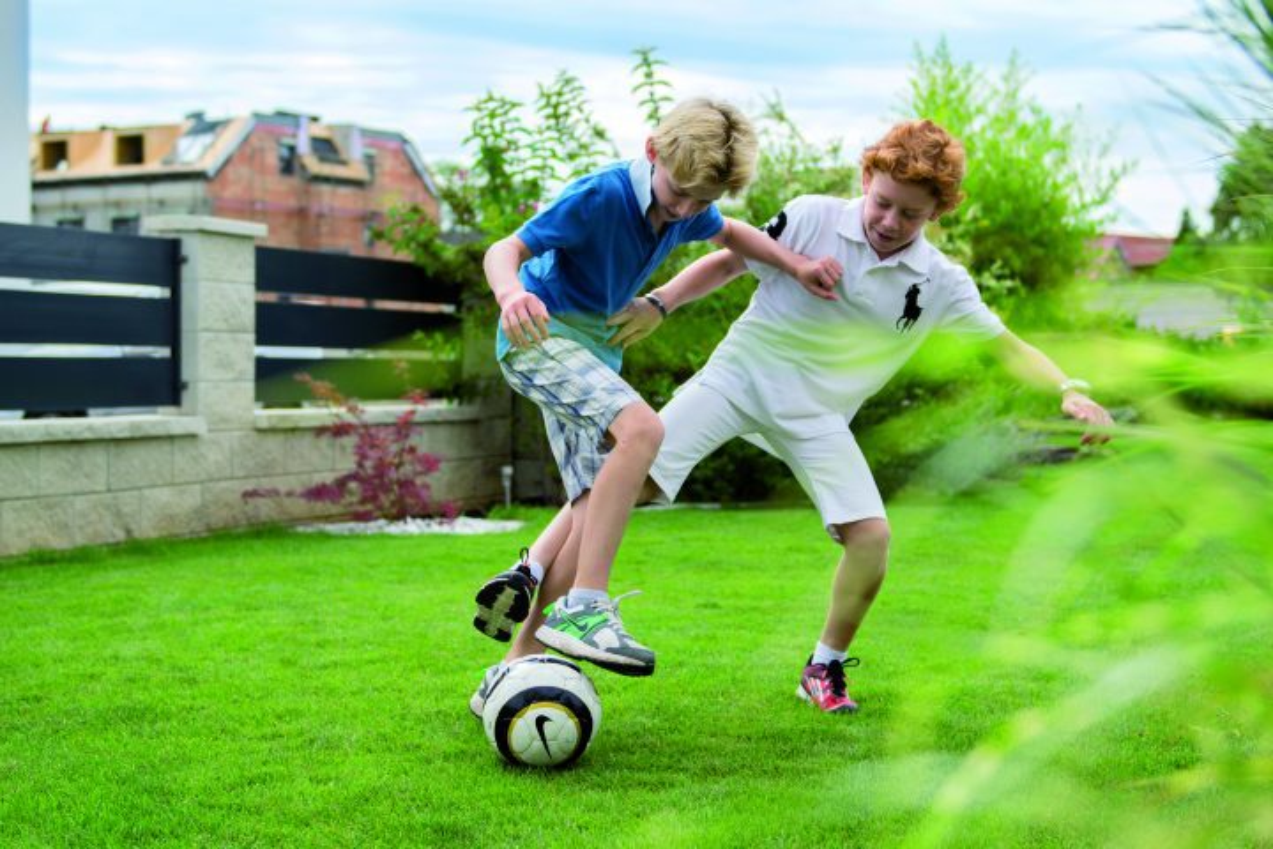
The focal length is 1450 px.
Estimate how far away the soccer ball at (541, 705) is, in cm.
364.3
